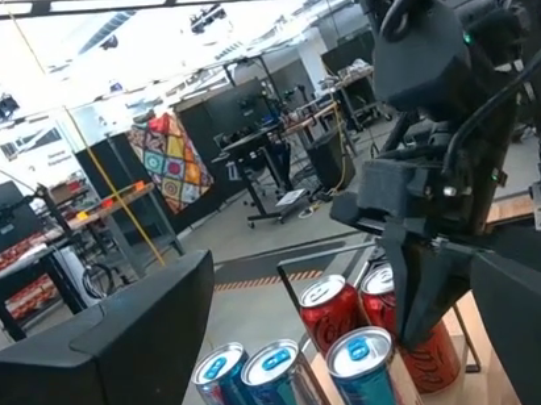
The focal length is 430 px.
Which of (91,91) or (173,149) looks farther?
(173,149)

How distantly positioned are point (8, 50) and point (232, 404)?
5552 mm

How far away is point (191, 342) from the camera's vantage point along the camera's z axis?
9.4 centimetres

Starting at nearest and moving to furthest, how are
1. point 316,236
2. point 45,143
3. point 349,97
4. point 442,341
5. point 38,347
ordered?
point 38,347 → point 442,341 → point 316,236 → point 45,143 → point 349,97

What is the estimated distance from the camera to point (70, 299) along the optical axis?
320.8 centimetres

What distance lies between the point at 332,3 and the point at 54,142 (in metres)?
3.988

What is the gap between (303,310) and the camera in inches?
17.56

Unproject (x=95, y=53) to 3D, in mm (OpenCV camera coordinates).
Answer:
(-2130, -1833, 5352)

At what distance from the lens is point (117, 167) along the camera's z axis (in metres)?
5.027

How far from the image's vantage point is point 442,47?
0.239 meters

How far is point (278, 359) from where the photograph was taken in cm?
34.9

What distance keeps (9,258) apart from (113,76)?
122.50 inches

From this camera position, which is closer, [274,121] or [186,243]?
[274,121]

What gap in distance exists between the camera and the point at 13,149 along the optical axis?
491.8cm

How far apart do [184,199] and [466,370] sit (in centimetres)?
550.9

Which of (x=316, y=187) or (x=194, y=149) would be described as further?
(x=194, y=149)

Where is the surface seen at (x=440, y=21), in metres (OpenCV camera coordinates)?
(0.102, -0.108, 0.244)

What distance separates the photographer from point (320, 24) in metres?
5.819

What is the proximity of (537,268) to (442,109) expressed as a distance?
11.0 cm

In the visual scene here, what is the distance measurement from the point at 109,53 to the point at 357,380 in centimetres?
587.1

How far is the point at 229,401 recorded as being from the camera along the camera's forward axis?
1.215ft

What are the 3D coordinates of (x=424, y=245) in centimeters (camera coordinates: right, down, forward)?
(11.2, 3.1, 30.1)

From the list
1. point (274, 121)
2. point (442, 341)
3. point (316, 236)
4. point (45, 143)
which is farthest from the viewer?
point (45, 143)
